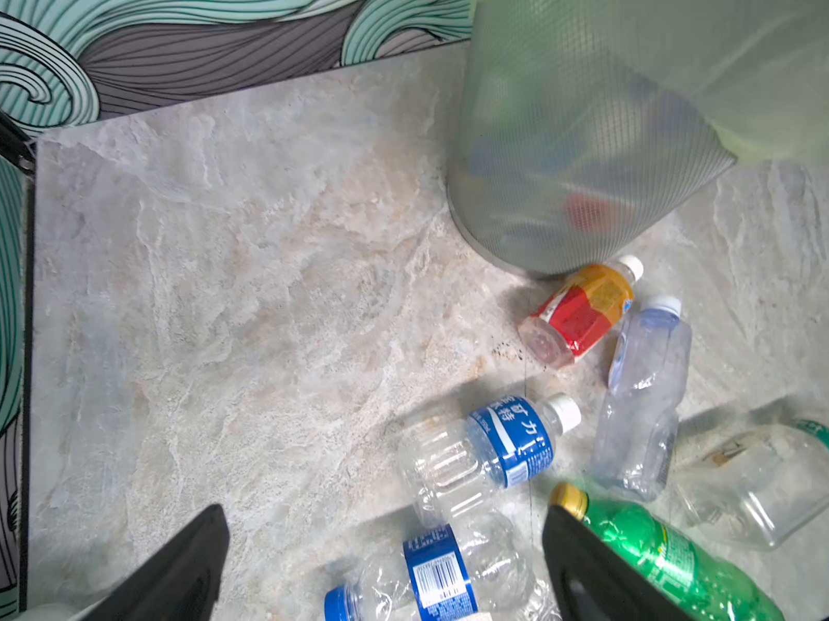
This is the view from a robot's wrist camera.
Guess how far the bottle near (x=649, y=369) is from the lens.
The bottle near (x=649, y=369) sits about 32.5 cm away.
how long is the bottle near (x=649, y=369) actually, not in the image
Roughly 18.4 cm.
